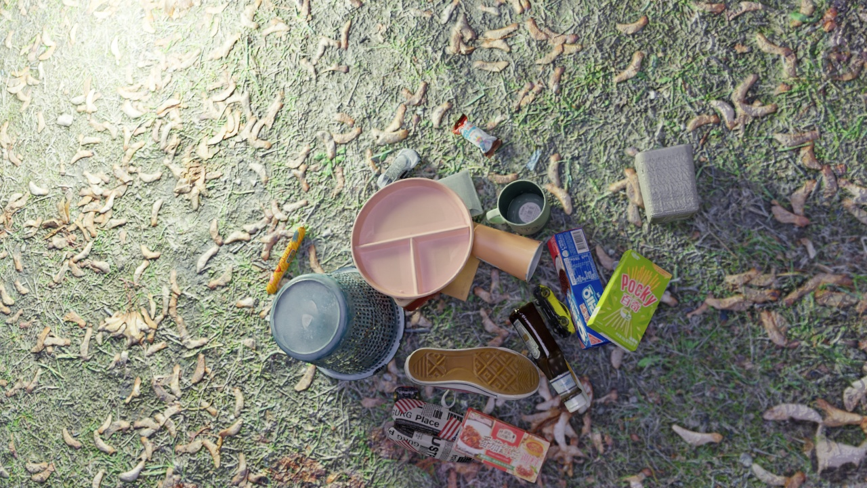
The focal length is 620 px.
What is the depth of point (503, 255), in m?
1.090
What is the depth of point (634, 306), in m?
1.031
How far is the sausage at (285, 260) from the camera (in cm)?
129.3
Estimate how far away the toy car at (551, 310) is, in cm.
110.4
